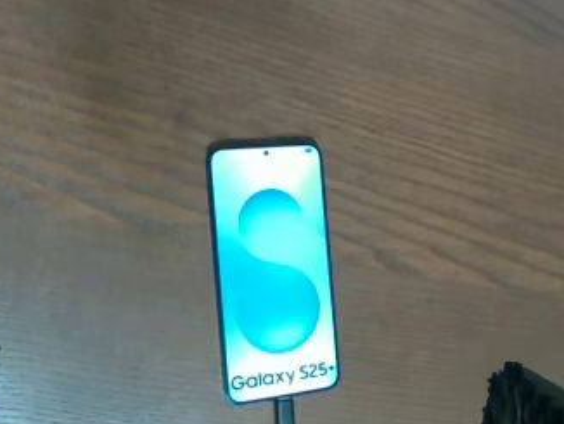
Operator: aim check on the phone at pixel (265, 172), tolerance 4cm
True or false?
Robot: false
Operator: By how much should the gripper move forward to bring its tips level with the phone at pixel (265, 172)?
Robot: Something like 10.1in.
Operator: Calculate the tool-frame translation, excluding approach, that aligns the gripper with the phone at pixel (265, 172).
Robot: Move the gripper 0.7in right and 2.7in down.
